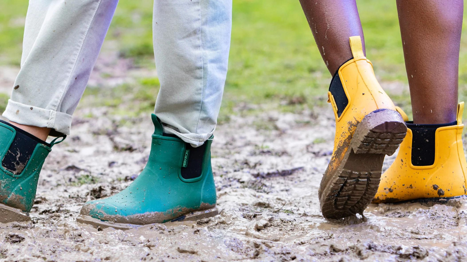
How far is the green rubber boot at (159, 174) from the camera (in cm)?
330.6
